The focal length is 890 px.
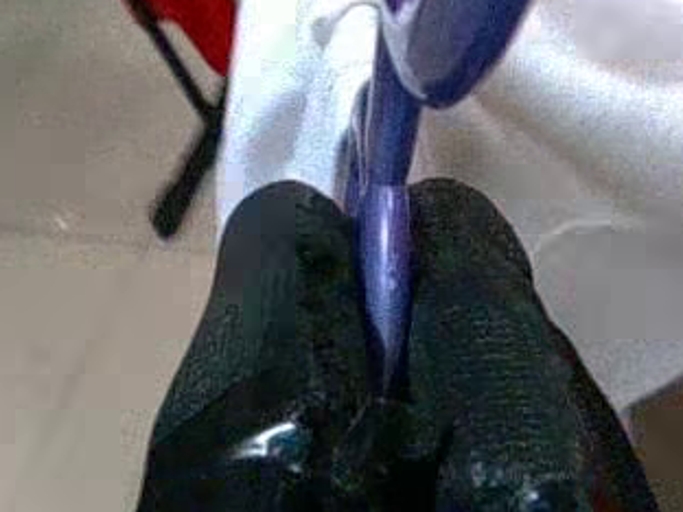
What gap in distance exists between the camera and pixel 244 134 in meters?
0.143

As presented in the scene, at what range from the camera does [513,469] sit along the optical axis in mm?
59

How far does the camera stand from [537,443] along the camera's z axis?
0.060 metres

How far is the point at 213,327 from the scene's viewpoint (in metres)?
0.071

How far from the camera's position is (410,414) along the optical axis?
65 millimetres

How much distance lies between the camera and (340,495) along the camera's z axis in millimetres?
60

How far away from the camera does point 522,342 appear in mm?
67

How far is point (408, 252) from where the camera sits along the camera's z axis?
0.252 feet

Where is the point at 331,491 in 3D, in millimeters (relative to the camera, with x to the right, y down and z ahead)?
(-1, 15, 59)

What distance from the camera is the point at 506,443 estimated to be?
0.060 m

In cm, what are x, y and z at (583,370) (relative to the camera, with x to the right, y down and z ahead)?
(1.8, 0.9, 7.0)
